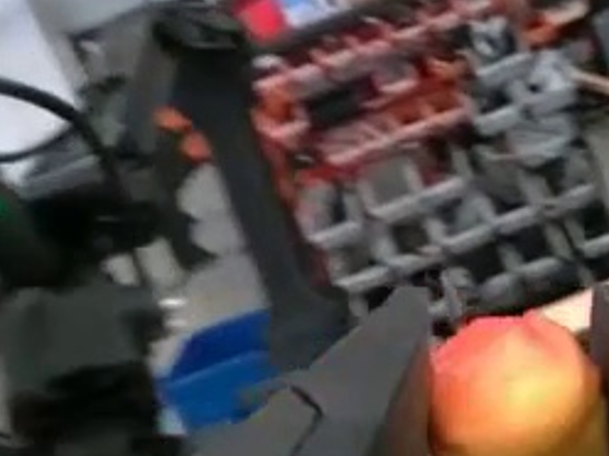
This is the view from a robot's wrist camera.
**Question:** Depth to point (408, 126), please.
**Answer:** about 2.30 m

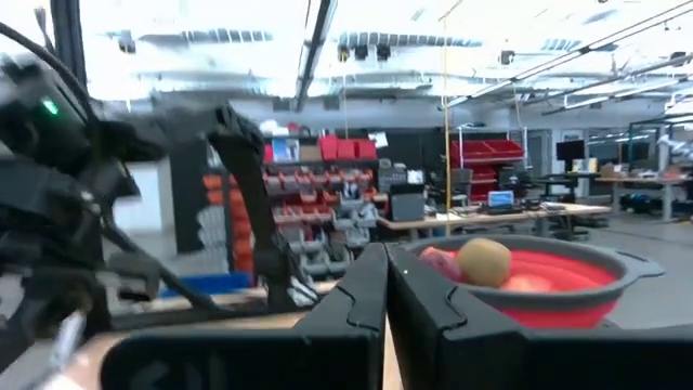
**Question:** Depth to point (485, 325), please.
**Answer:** about 0.06 m

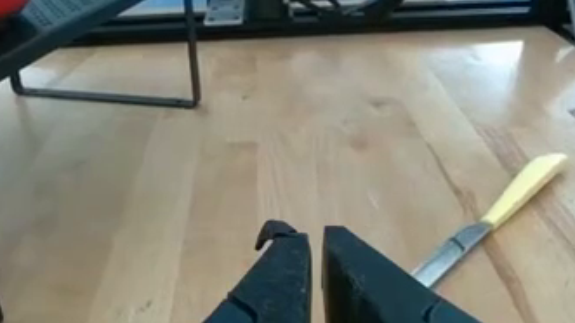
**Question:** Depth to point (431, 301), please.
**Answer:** about 0.08 m

